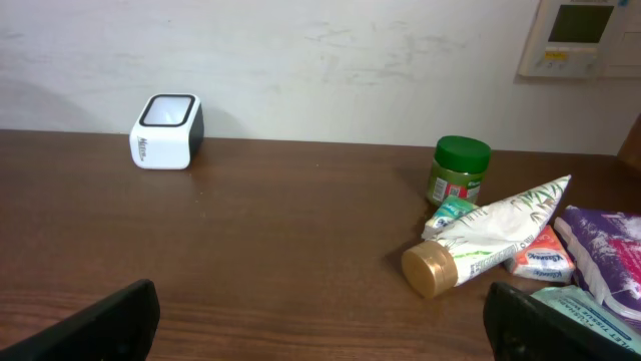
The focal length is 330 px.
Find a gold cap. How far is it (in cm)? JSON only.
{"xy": [431, 272], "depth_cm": 28.6}
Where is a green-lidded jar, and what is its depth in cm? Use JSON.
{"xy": [462, 155], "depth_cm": 39.6}
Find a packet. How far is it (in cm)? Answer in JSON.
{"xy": [542, 262], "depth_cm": 32.3}
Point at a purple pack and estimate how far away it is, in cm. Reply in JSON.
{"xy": [599, 234], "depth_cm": 31.3}
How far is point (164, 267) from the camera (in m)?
0.33
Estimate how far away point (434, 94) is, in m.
0.58
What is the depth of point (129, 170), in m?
0.51
